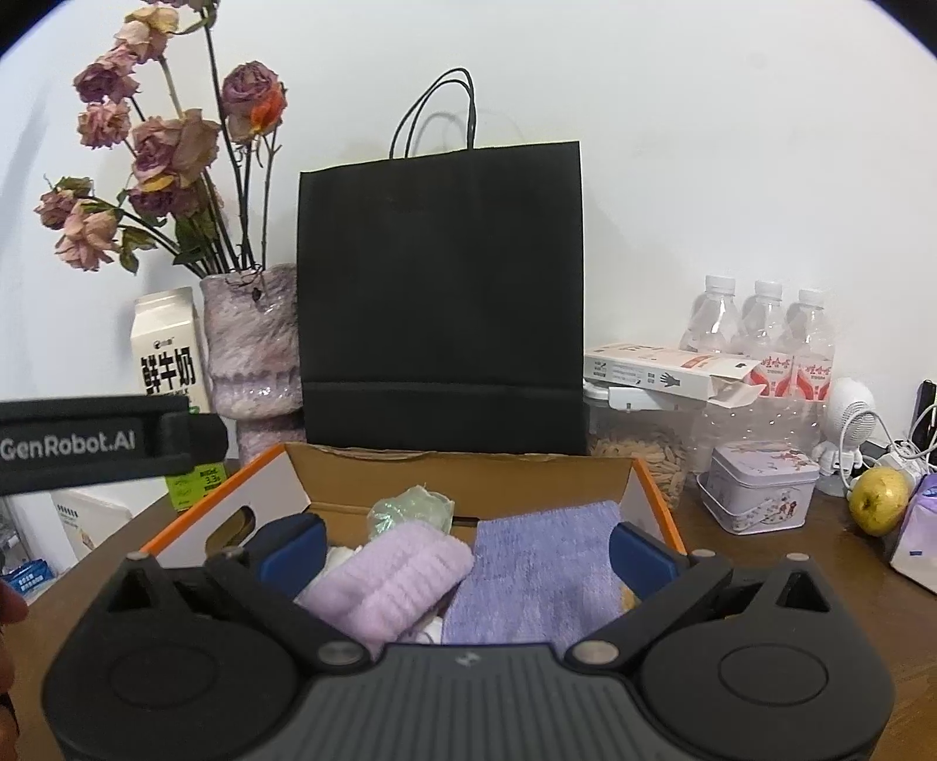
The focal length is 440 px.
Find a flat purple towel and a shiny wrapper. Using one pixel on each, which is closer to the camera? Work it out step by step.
Flat purple towel: at (545, 571), depth ≈ 23.4 cm
Shiny wrapper: at (413, 507), depth ≈ 30.9 cm
Compare the depths: 23.4 < 30.9
Closer: flat purple towel
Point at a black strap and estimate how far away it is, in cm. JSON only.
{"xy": [106, 439], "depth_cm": 7.3}
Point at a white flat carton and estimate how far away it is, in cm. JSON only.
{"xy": [662, 366], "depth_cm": 31.8}
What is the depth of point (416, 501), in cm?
31.4
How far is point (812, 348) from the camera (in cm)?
36.0
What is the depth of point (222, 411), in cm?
39.1
